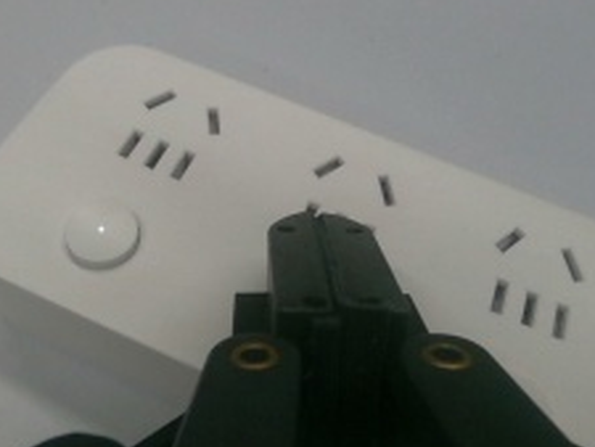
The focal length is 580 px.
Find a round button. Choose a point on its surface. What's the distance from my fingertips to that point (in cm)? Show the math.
Where the fingertips would meet: at (295, 260), depth: about 11.2 cm
Round button: at (101, 228), depth: about 11.6 cm
Forward = object depth - fingertip depth = 11.6 - 11.2 = 0.4 cm
Right of the fingertips: about -3.9 cm
Down from the fingertips: about -0.6 cm
Distance = sqrt(forward^2 + right^2 + down^2) = sqrt(0.4^2 + (-3.9)^2 + (-0.6)^2) = 4.0 cm
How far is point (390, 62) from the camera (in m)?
0.195
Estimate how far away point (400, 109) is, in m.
0.184
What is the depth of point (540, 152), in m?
0.181
